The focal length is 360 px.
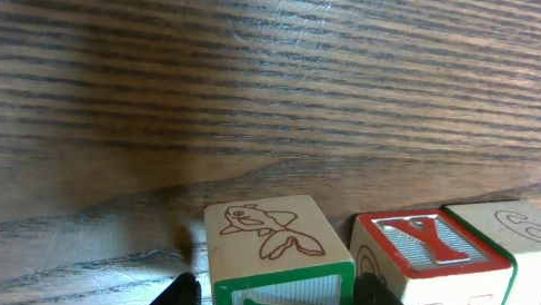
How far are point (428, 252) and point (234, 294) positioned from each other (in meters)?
0.049

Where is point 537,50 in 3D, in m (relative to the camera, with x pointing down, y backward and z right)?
(-0.028, -0.099, 0.073)

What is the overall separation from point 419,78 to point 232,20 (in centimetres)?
5.0

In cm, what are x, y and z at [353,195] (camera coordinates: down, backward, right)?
(1.2, -10.3, 2.4)

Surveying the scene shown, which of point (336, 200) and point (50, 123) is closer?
point (50, 123)

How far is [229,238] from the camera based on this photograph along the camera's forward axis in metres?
0.081

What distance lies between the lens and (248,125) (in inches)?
3.51

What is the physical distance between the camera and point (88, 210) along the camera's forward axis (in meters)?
0.088

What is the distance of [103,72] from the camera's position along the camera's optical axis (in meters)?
0.079

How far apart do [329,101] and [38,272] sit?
0.283ft

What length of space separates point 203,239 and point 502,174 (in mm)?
93

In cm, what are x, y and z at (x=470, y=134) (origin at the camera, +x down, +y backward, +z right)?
(-0.5, -10.4, 5.8)

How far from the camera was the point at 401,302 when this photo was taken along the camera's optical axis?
0.076 m

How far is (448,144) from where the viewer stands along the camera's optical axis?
0.103 meters

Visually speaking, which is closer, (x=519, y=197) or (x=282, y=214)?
(x=282, y=214)

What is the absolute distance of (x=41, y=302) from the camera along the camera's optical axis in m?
0.094

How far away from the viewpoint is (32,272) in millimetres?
91

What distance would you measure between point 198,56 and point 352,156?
0.156 feet

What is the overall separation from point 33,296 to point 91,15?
0.073m

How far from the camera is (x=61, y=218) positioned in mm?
88
